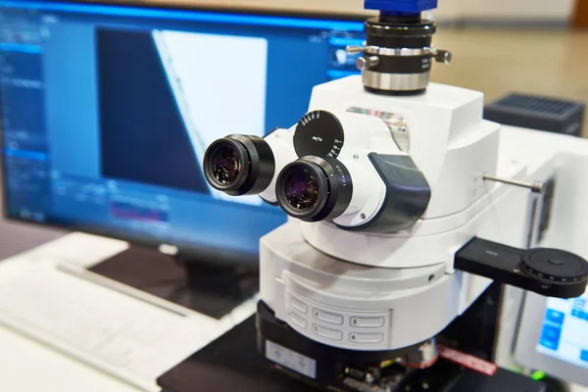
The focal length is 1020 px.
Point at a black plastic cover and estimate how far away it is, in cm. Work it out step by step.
Location: (398, 194)
Endpoints: (390, 232), (406, 155)
Apparent size = √((406 − 390)² + (232 − 155)²) = 79 px
Actual size ≈ 5.4 cm
Distance = focal length × actual size ÷ apparent size = 1020 × 5.4 ÷ 79 = 69.7 cm
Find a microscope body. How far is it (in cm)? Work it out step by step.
Location: (397, 261)
Endpoints: (326, 343), (462, 90)
Apparent size = √((462 − 326)² + (343 − 90)²) = 287 px
Actual size ≈ 20.4 cm
Distance = focal length × actual size ÷ apparent size = 1020 × 20.4 ÷ 287 = 72.5 cm
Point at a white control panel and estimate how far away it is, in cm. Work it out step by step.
Location: (338, 323)
Endpoints: (286, 312), (388, 336)
Apparent size = √((388 − 286)² + (336 − 312)²) = 105 px
Actual size ≈ 7.5 cm
Distance = focal length × actual size ÷ apparent size = 1020 × 7.5 ÷ 105 = 72.9 cm
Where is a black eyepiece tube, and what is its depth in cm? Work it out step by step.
Location: (239, 165)
Endpoints: (203, 165), (274, 166)
Apparent size = √((274 − 203)² + (166 − 165)²) = 71 px
Actual size ≈ 4.8 cm
Distance = focal length × actual size ÷ apparent size = 1020 × 4.8 ÷ 71 = 69.0 cm
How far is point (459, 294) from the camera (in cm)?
76.0
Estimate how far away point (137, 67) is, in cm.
100.5
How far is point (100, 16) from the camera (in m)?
1.008
